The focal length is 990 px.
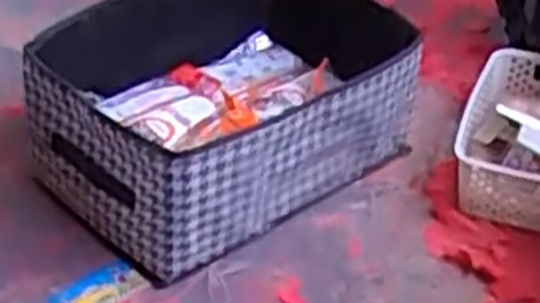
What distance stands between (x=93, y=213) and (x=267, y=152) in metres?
0.244

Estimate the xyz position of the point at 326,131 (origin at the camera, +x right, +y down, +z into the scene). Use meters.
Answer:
(0.066, -0.023, 1.161)

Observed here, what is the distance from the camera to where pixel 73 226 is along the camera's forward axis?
48.87 inches

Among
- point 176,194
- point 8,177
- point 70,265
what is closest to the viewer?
point 176,194

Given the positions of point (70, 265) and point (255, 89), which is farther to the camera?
point (255, 89)

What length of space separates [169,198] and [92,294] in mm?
159

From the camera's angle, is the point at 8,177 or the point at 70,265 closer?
the point at 70,265

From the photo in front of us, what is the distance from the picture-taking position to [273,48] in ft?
4.790

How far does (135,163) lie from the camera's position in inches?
42.66

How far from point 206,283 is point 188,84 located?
32.1cm

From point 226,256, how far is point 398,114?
12.09 inches

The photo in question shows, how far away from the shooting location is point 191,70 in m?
1.374

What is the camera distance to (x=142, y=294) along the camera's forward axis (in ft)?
3.718

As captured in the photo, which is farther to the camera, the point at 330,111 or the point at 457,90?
the point at 457,90

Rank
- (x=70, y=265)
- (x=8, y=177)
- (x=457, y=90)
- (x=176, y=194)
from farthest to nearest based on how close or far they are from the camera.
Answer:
(x=457, y=90)
(x=8, y=177)
(x=70, y=265)
(x=176, y=194)

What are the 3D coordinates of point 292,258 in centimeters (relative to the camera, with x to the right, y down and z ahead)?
(2.7, 12.7, 117.7)

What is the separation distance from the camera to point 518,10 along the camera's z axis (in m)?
1.510

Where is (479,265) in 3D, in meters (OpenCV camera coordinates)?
(0.259, 0.142, 1.207)

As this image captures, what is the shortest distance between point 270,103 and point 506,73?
0.347 meters

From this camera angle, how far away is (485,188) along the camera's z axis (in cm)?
121.4

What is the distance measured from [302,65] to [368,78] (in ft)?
0.897

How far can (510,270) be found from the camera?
120.4 cm

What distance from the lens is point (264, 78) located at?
142.3 cm
